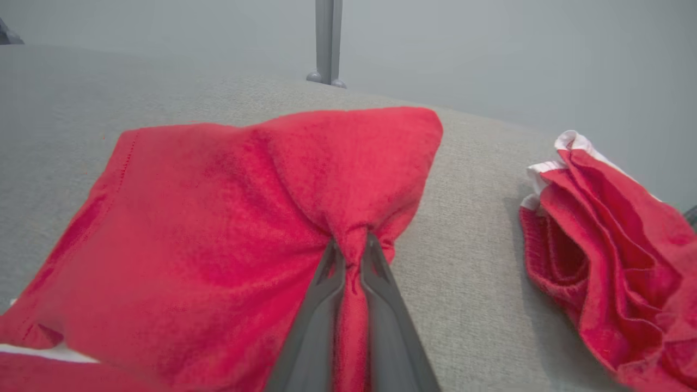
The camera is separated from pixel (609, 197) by 6 inches.
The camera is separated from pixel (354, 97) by 14 inches.
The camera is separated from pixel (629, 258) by 5 inches.
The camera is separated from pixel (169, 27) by 26 inches.
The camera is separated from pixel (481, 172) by 10 inches.
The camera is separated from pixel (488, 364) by 6 inches.
